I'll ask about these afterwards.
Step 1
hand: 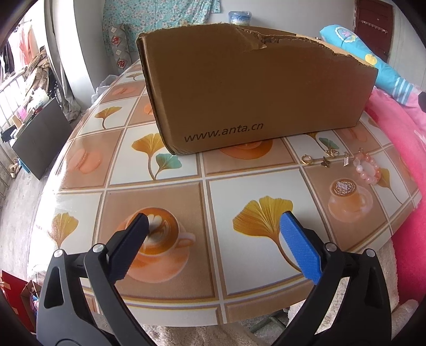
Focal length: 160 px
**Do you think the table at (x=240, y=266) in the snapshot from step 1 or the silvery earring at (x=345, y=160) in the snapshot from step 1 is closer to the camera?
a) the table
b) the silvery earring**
a)

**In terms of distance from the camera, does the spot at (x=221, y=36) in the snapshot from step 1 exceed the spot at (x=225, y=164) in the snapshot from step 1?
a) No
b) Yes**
a)

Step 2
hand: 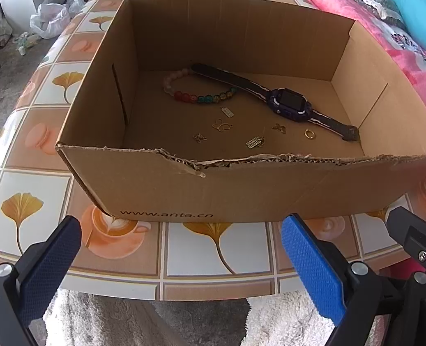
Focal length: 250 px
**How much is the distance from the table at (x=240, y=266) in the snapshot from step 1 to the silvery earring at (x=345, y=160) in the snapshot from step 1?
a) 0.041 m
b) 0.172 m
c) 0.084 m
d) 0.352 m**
b)

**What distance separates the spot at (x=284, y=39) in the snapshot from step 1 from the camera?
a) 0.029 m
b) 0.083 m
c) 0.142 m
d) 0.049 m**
b)

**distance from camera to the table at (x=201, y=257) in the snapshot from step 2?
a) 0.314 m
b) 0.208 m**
b)

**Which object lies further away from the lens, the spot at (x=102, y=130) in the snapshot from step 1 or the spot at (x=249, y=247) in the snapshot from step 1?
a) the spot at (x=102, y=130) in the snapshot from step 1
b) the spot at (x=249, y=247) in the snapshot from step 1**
a)

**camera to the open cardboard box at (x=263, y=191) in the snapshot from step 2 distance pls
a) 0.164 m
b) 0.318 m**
a)

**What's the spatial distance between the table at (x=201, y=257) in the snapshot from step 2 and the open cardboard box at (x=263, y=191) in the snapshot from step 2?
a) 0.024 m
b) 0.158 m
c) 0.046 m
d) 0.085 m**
d)

